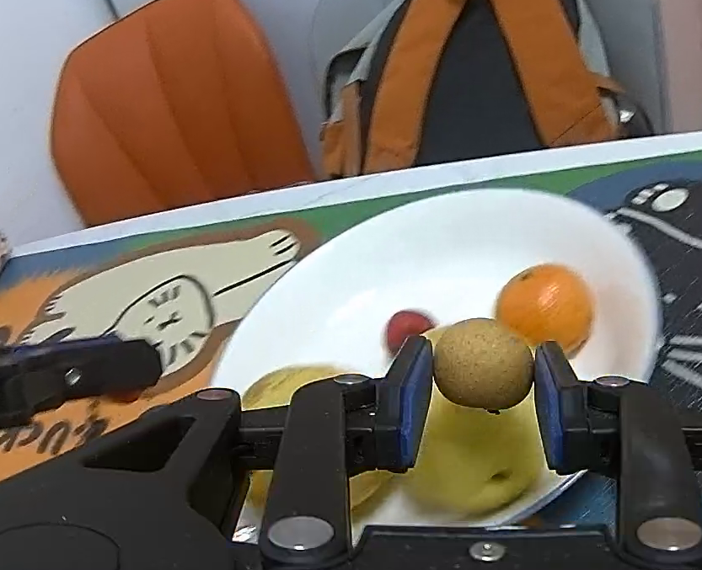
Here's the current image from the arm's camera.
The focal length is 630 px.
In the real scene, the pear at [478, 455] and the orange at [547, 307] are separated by 8 centimetres, point to point.
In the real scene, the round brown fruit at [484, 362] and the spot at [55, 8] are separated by 127 centimetres, point to point.
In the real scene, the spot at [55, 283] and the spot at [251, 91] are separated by 56 centimetres, point to point.
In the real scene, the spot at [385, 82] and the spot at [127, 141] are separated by 65 centimetres, point to point.
